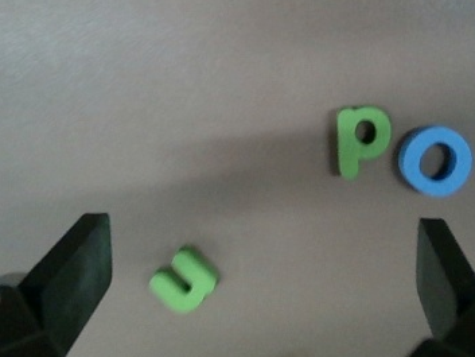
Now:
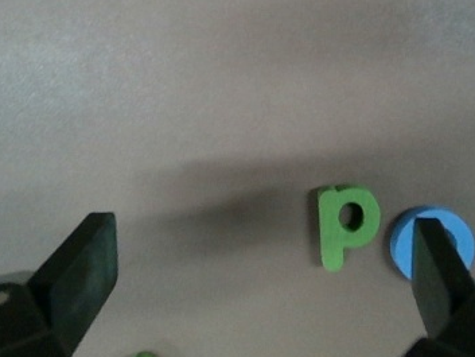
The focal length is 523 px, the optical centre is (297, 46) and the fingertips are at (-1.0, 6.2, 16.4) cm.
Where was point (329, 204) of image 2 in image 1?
[347, 121]
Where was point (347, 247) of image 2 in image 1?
[362, 158]
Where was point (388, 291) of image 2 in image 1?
[397, 200]
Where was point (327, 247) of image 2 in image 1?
[344, 159]
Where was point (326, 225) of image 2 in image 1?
[343, 140]
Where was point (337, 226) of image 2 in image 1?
[353, 141]
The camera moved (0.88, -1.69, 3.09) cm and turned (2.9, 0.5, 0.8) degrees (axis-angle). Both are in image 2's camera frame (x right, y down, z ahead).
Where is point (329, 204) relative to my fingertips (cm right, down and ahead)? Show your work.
Same point in image 1: (347, 121)
Lens distortion: small
With the camera's turn undone = (347, 121) rotated by (-2.9, -0.5, -0.8) degrees = (344, 147)
Parallax in y = 147 − 204 = -57 px
Pixels from centre = 147 − 46 = 101 px
Depth = (focal length × move down − pixels from centre × move ahead) ÷ parallax = (523 × (-1.69) − 101 × 3.09) ÷ (-57) = (-883.87 − 312.09) ÷ (-57) = -1195.96 ÷ (-57) = 21.0 cm
Right of the camera = (x − centre x) × depth ÷ focal length = (329 − 297) × 21.0 ÷ 523 = 1.3 cm
Down from the camera = (y − centre y) × depth ÷ focal length = (204 − 46) × 21.0 ÷ 523 = 6.3 cm
From the fingertips = (right, down, depth) − fingertips = (1.3, 6.3, 21.0) − (-1.0, 6.2, 16.4) = (2.3, 0.1, 4.6) cm
Would closing now pinch that exact spot? no
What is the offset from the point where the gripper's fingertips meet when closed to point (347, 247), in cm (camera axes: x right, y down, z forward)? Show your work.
Same point in image 1: (362, 158)
Lens distortion: small
With the camera's turn undone = (362, 158) rotated by (-2.9, -0.5, -0.8) degrees = (360, 185)
Parallax in y = 185 − 247 = -62 px
Pixels from centre = 185 − 46 = 139 px
Depth = (focal length × move down − pixels from centre × move ahead) ÷ parallax = (523 × (-1.69) − 139 × 3.09) ÷ (-62) = (-883.87 − 429.51) ÷ (-62) = -1313.38 ÷ (-62) = 21.2 cm
Right of the camera = (x − centre x) × depth ÷ focal length = (347 − 297) × 21.2 ÷ 523 = 2.0 cm
Down from the camera = (y − centre y) × depth ÷ focal length = (247 − 46) × 21.2 ÷ 523 = 8.1 cm
From the fingertips = (right, down, depth) − fingertips = (2.0, 8.1, 21.2) − (-1.0, 6.2, 16.4) = (3.0, 1.9, 4.8) cm
Would closing now pinch that exact spot? no
